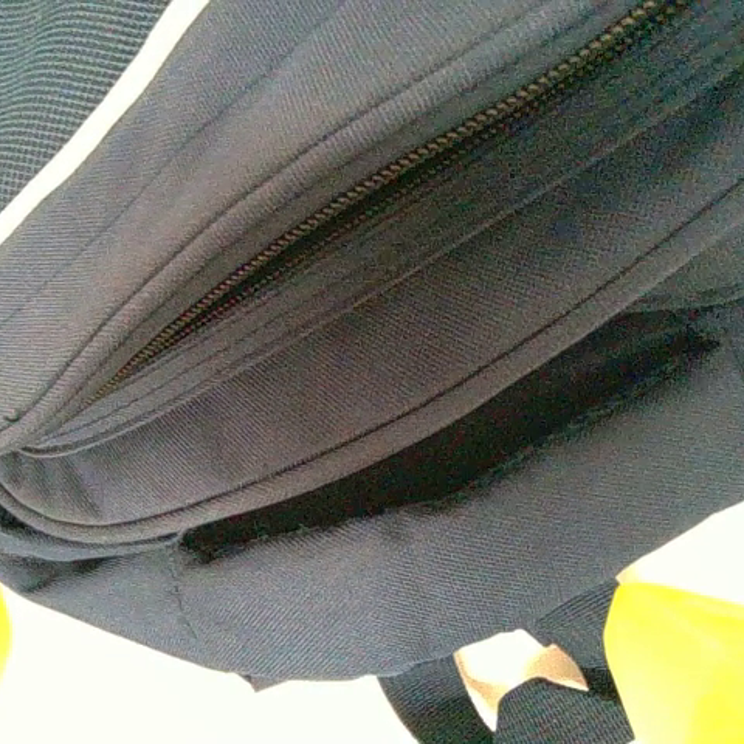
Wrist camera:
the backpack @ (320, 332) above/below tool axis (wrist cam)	up: 26 millimetres
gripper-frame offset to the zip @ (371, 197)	right: 11 millimetres / up: 53 millimetres / forward: 44 millimetres
